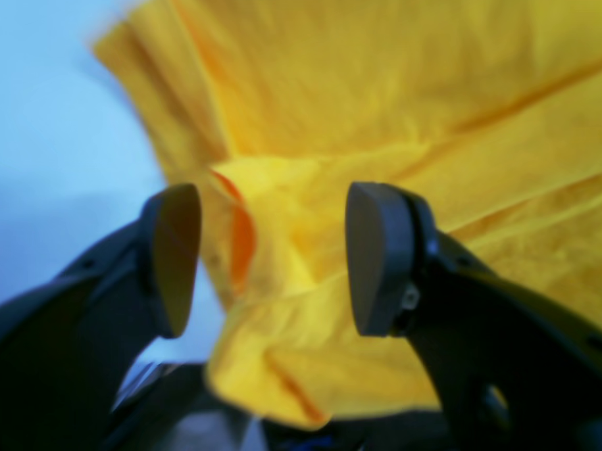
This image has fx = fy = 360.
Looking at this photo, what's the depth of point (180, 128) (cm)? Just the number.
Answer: 19.8
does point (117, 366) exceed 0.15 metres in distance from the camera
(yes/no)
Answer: no
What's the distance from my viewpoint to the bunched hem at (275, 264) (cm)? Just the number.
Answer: 18.3
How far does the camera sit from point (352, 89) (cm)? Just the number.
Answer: 16.3
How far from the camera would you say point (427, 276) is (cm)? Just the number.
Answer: 8.3
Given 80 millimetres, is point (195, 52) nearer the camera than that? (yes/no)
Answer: no
